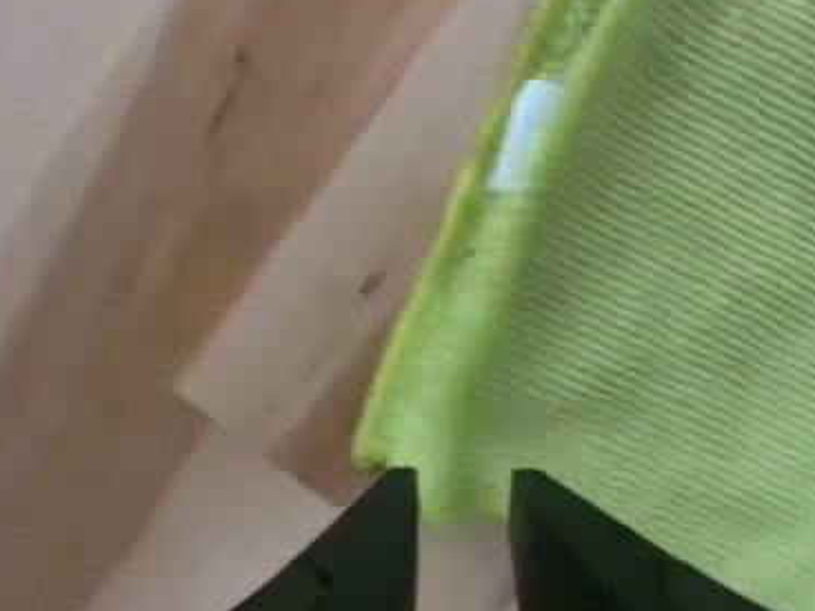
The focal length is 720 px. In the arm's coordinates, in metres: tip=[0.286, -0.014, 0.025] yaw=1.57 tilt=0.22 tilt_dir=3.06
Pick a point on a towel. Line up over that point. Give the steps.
Towel: at (762, 325)
Where the gripper would land: (457, 452)
Error right in the image ~ 0.062 m
Error up in the image ~ 0.025 m
Image right, in the arm's axes = (cos(yaw), sin(yaw)) = (cos(1.57), sin(1.57)) = (0.001, 1.000)
Image up, in the arm's axes = (-sin(yaw), cos(yaw)) = (-1.000, 0.001)
Move = error right * image right + error up * image up = 0.062 * (0.001, 1.000) + 0.025 * (-1.000, 0.001) = (-0.025, 0.062) m
Goal = tip + move = (0.286, -0.014) + (-0.025, 0.062) = (0.261, 0.048) m
Distance to move = sqrt((-0.025)**2 + 0.062**2) = 0.067 m
Lined up before moving (within 0.02 m)? 0.067 >= 0.02, so no
